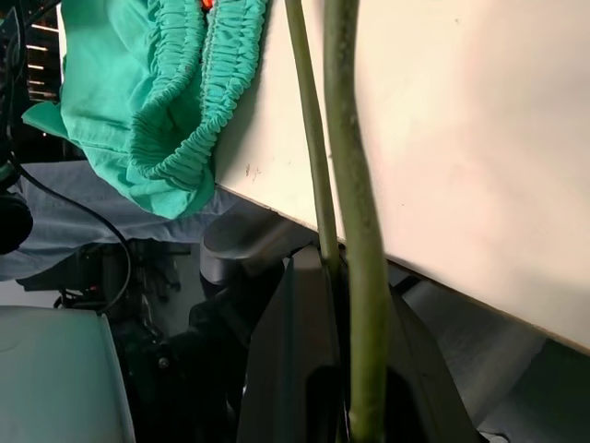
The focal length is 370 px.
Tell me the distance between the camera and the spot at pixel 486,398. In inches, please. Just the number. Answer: 9.8
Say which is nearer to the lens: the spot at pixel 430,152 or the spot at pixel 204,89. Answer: spot at pixel 430,152
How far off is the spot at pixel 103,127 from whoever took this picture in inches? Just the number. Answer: 9.5
